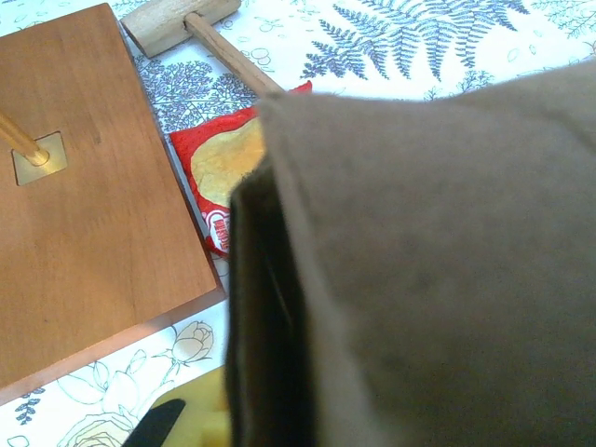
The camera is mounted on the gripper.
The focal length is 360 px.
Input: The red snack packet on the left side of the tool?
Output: Yes
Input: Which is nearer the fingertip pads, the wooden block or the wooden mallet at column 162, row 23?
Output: The wooden block
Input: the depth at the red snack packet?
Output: 18.9cm
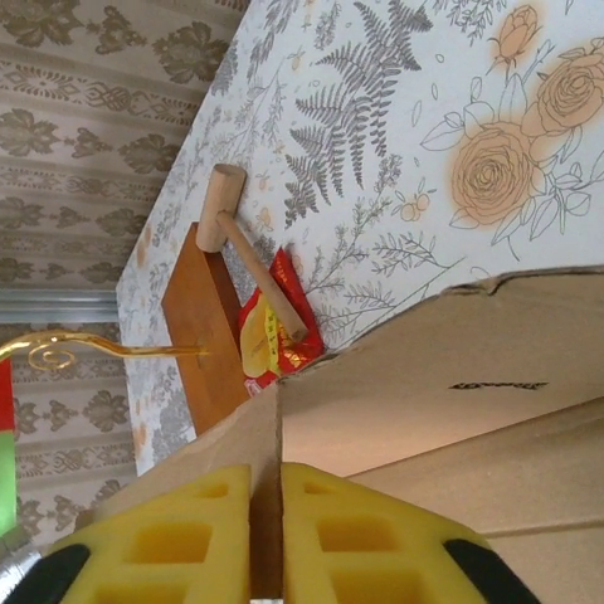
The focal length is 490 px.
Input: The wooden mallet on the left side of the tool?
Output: Yes
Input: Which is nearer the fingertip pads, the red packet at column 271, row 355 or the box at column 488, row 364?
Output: The box
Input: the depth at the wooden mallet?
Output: 41.6cm
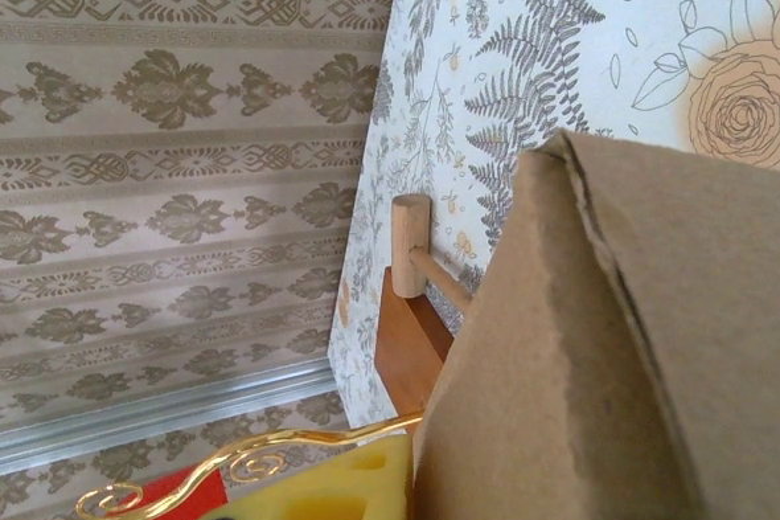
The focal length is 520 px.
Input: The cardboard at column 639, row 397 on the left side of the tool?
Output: No
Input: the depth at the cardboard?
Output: 4.9cm
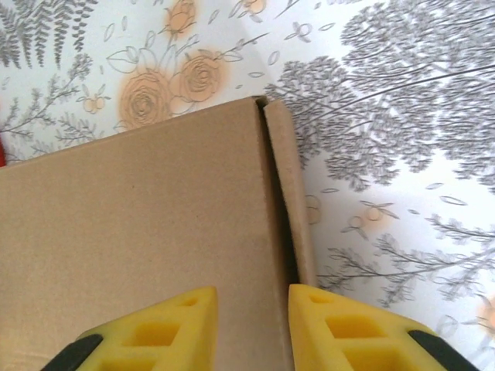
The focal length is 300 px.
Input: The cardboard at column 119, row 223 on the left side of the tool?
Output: Yes
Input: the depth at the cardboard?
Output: 14.3cm
